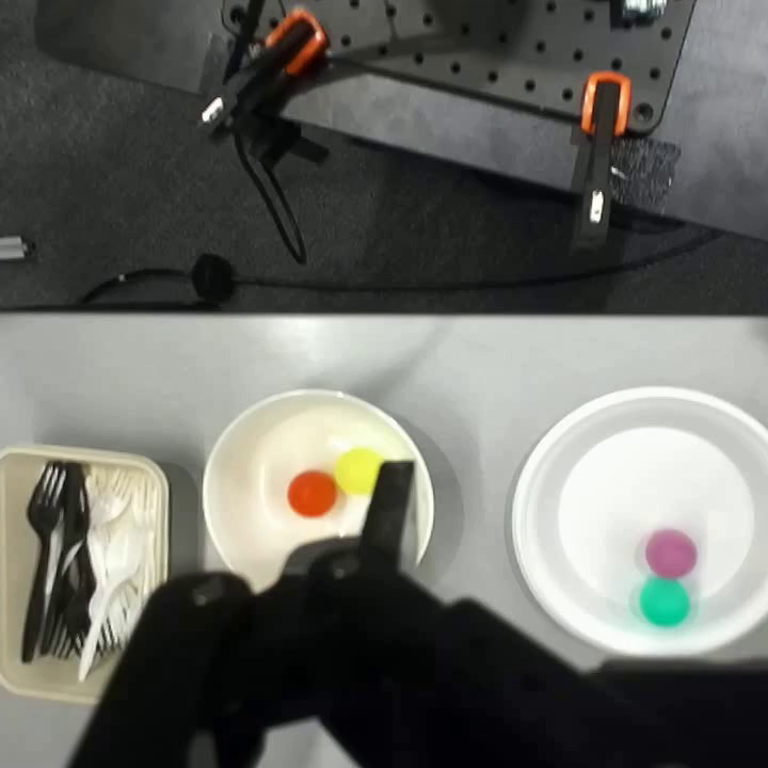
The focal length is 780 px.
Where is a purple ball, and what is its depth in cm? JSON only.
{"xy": [672, 553], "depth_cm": 59.8}
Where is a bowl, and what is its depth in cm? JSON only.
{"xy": [245, 436], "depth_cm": 61.6}
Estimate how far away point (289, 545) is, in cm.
65.0
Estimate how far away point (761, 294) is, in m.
1.41
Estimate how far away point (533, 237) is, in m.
1.43
